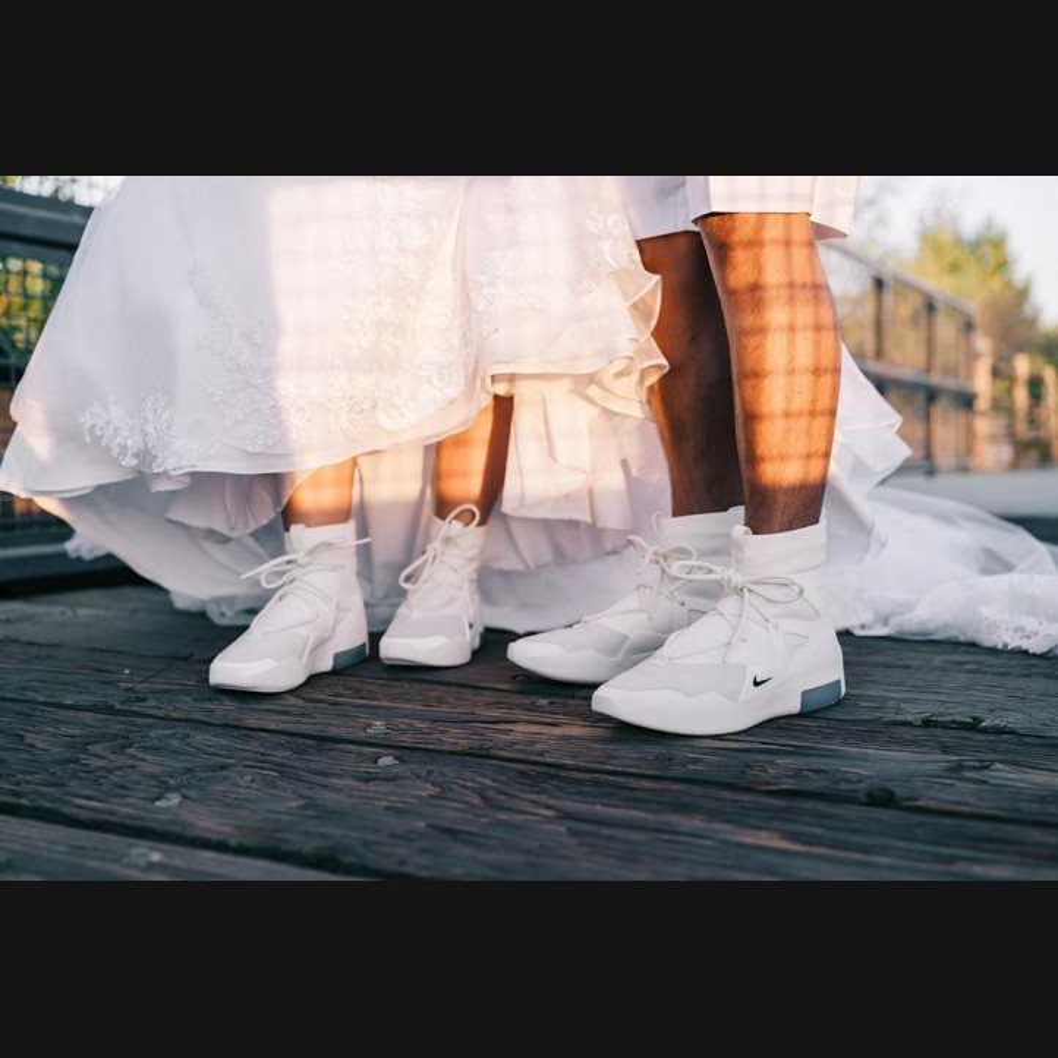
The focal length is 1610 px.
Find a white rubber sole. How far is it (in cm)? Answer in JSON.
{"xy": [730, 714], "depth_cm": 177.4}
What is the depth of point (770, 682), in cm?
180.4
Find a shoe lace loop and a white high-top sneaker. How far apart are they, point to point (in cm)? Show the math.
Shoe lace loop: at (742, 592), depth ≈ 184.7 cm
White high-top sneaker: at (742, 645), depth ≈ 180.6 cm
Offset in the image plane ≈ 5.8 cm
Depth offset = 184.7 - 180.6 = 4.1 cm
Distance = √(offset in the image plane² + depth offset²) = √(5.8² + 4.1²) = 7.1 cm
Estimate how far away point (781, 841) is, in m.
1.482
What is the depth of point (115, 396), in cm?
219.3
